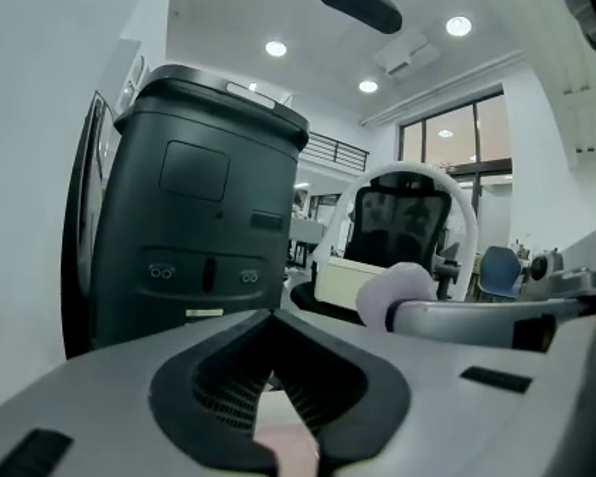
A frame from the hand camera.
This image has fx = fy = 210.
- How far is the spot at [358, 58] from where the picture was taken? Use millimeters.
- 3932 mm or so.
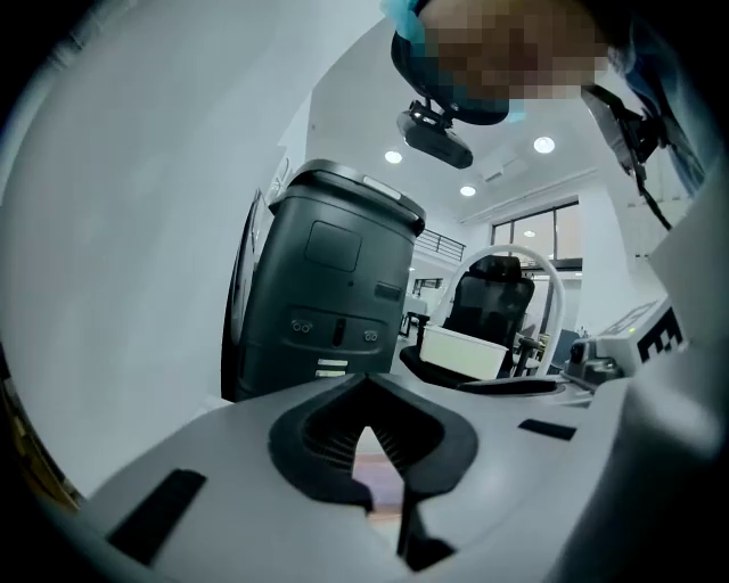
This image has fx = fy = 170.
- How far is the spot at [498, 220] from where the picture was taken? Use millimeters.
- 4919 mm or so.
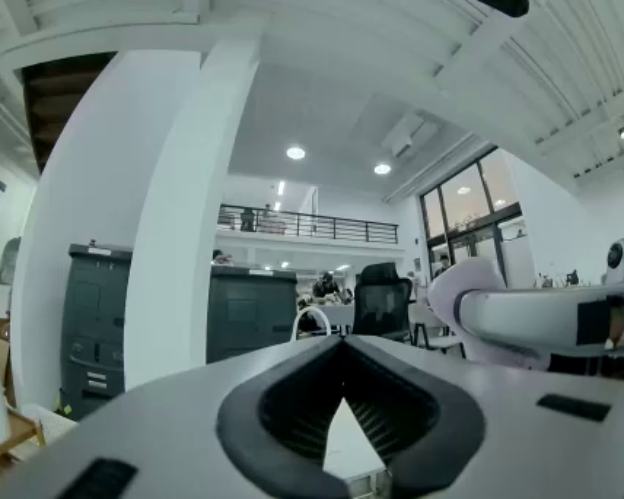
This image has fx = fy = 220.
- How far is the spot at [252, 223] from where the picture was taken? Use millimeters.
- 6208 mm or so.
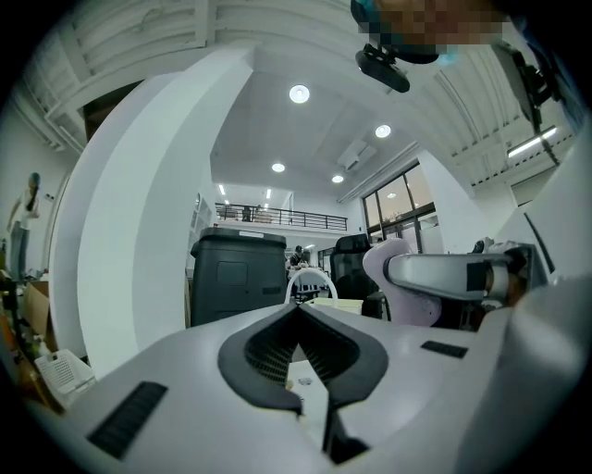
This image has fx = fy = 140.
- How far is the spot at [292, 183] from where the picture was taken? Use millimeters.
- 6124 mm or so.
